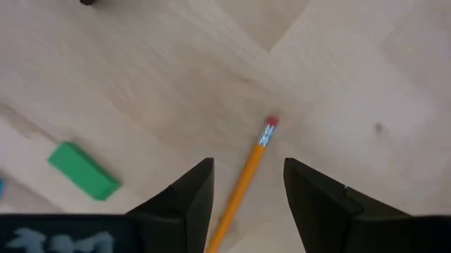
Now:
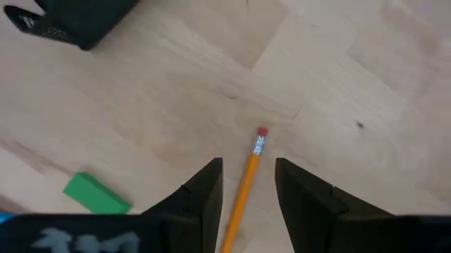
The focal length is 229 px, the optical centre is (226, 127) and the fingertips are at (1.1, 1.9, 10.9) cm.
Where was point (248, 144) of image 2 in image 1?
[255, 133]
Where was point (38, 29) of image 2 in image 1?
out of view
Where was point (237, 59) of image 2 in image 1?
[256, 38]
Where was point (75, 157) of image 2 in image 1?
[64, 125]
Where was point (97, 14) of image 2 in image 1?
out of view
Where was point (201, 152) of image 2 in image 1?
[202, 136]
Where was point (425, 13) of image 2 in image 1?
out of view
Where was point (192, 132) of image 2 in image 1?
[195, 114]
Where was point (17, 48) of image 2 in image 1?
out of view
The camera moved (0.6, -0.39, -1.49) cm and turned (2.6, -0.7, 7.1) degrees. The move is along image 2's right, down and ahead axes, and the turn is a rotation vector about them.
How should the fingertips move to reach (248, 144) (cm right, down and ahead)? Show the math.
In image 1: (255, 133)
Lens distortion: small
With the camera's turn undone = (255, 133) rotated by (-2.6, 0.7, -7.1) degrees = (259, 140)
Shift in x = 259 - 248 = 11 px
Pixels from centre = 259 - 226 = 33 px
Depth = (focal length × move right - pixels from centre × move ahead) / shift = (229 × 0.6 - 33 × (-1.49)) / 11 = (137.4 - (-49.17)) / 11 = 186.57 / 11 = 17.0 cm
Right of the camera = (x - centre x) × depth / focal length = (248 - 226) × 17.0 / 229 = 1.6 cm
Down from the camera = (y - centre y) × depth / focal length = (144 - 127) × 17.0 / 229 = 1.3 cm
Offset = (right, down, depth) - fingertips = (1.6, 1.3, 17.0) - (1.1, 1.9, 10.9) = (0.5, -0.6, 6.1) cm
If I closed now, would that point be between the fingertips? no
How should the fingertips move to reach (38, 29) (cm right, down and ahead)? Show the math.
In image 1: out of view, so can't triangulate
Estimated depth ≈ 11.0 cm
Right of the camera ≈ -9.2 cm
Down from the camera ≈ -4.8 cm
Offset = (right, down, depth) - fingertips = (-9.2, -4.8, 11.0) - (1.1, 1.9, 10.9) = (-10.3, -6.7, 0.1) cm
If I closed now, would that point be between the fingertips? no
